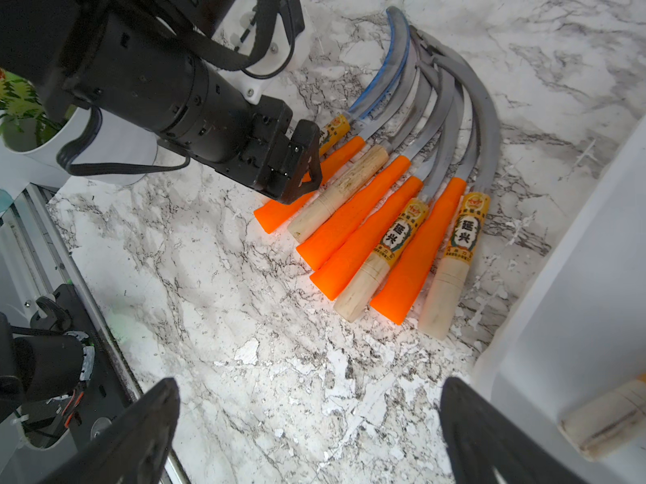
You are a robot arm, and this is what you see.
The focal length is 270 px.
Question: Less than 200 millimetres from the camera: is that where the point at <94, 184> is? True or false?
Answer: false

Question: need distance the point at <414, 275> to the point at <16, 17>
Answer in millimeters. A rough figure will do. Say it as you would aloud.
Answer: two hundred seventy-two millimetres

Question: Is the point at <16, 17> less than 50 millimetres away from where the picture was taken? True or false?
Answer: false

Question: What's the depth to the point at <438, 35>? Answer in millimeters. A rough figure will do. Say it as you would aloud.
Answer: three hundred twenty-nine millimetres

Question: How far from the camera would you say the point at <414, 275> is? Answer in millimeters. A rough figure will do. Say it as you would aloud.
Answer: two hundred fifty-six millimetres

